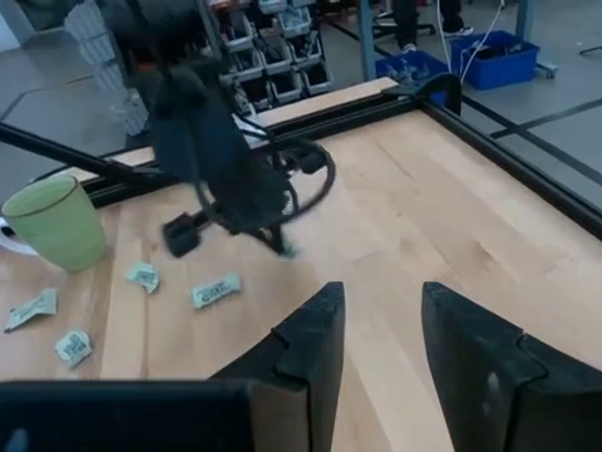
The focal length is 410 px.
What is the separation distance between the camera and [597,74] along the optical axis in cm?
238.0

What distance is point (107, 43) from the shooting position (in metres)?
2.314

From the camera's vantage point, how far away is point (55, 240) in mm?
517

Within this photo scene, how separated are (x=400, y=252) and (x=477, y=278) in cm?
8.9

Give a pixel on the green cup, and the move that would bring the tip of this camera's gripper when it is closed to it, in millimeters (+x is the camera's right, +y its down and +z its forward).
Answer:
(58, 220), offset (-305, -25, 397)

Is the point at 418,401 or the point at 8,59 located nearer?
the point at 418,401

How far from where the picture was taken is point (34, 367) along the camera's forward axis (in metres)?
0.448

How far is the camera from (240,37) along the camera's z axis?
81.38 inches

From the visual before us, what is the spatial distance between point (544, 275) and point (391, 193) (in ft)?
0.727

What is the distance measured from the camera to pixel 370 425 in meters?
0.320

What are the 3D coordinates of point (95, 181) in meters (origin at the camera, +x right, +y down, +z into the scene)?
(-0.328, -0.072, 0.689)

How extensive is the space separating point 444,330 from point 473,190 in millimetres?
478

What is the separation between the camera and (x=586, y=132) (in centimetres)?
194.1

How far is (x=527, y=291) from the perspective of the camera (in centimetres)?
37.9

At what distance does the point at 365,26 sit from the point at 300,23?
0.544 m

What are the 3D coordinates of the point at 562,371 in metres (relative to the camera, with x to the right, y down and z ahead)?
(0.039, 0.022, 0.057)

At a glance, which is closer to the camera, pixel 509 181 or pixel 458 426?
pixel 458 426

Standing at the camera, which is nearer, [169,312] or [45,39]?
[169,312]
